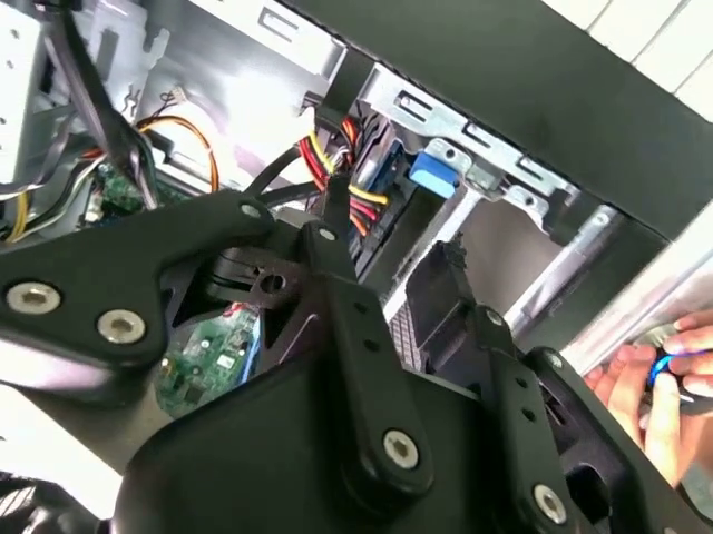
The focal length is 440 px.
**Question:** Now determine: the spot at pixel column 373, row 235 or the spot at pixel column 502, row 104, which is farther from the camera?
**Answer:** The spot at pixel column 373, row 235

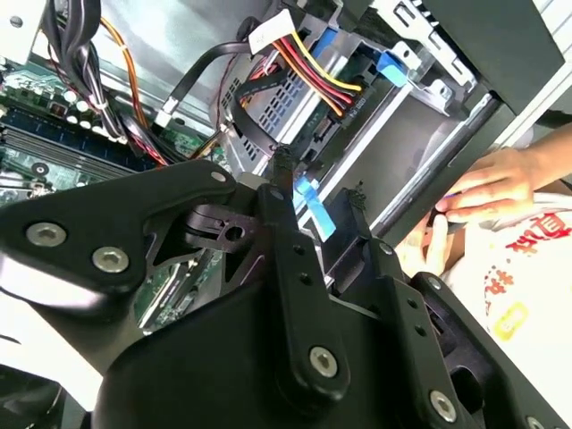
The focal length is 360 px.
**Question:** Now determine: the spot at pixel column 244, row 319 or the spot at pixel column 194, row 45, which is farther from the camera?
**Answer:** The spot at pixel column 194, row 45

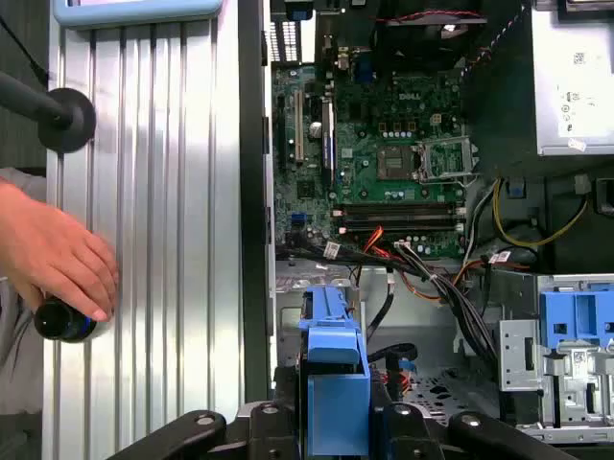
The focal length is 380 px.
**Question:** Now determine: the spot at pixel column 23, row 107 or the spot at pixel column 201, row 65, which is farther from the camera?
**Answer:** The spot at pixel column 201, row 65

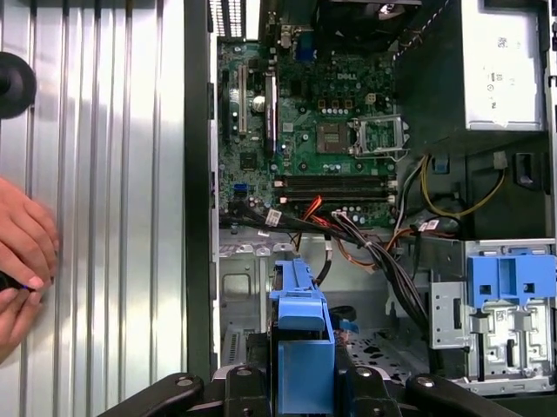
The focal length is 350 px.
**Question:** Now determine: the spot at pixel column 438, row 168 or the spot at pixel column 501, row 51, which is farther from the camera?
**Answer:** The spot at pixel column 438, row 168

